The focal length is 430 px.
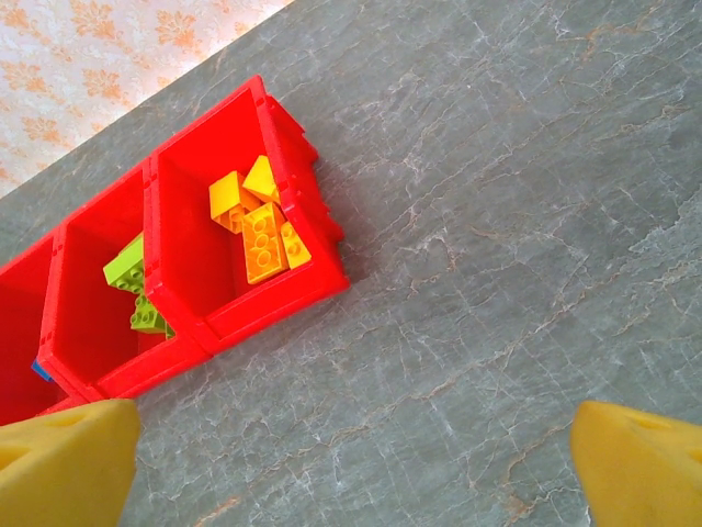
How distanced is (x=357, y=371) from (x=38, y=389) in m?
0.35

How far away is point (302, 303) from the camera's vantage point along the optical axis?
293mm

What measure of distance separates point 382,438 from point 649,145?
0.780 feet

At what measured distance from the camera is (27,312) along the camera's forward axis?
1.470ft

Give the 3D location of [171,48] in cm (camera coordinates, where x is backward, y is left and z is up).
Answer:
(-56.4, 24.4, 28.0)

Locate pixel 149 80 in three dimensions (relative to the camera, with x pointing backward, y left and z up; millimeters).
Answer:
(-598, 289, 252)

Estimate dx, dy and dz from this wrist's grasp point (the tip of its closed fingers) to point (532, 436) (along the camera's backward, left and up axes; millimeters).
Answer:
(-132, -94, -58)

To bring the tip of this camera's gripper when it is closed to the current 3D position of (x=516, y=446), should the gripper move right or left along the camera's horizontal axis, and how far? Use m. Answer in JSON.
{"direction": "right", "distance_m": 0.086}

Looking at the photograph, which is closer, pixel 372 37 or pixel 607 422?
pixel 607 422

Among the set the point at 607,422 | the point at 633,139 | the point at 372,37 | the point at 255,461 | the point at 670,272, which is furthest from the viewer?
the point at 372,37

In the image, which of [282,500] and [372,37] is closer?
[282,500]

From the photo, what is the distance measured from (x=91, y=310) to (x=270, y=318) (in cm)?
18.8

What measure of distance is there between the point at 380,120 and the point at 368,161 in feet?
0.13

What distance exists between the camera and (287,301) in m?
0.29

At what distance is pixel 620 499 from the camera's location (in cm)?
7.9

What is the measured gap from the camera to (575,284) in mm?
243

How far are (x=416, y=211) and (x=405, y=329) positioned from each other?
87 mm

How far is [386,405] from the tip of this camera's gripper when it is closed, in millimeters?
186

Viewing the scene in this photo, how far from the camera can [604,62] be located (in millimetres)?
284

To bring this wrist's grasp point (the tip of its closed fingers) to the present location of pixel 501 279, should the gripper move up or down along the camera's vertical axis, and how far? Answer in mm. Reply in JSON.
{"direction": "up", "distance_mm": 23}

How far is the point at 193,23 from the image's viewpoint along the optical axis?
1.769 ft

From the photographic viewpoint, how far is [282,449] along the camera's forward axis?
29.4cm

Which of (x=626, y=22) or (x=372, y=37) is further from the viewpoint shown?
(x=372, y=37)

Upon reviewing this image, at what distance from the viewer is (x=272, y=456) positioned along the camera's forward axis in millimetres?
295

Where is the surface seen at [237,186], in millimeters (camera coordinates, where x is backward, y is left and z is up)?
(-367, 101, 63)

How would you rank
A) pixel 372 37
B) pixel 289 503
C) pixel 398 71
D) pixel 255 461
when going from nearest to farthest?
pixel 289 503 < pixel 255 461 < pixel 398 71 < pixel 372 37

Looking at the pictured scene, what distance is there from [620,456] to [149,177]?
36.7cm
